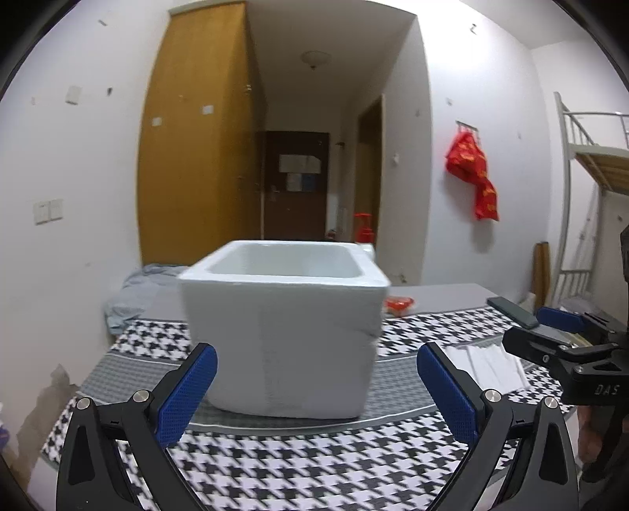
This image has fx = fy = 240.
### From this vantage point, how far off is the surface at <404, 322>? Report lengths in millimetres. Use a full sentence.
The surface at <404, 322> has a depth from the camera of 449mm.

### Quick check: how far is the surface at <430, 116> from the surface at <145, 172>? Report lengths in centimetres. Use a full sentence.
The straight-line distance between the surface at <430, 116> and the surface at <145, 172> is 183.6cm.

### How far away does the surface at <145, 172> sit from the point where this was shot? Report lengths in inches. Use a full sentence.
In this image, the depth of the surface at <145, 172> is roughly 45.2in.

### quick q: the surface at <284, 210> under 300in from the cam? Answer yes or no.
yes

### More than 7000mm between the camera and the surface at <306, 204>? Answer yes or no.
no

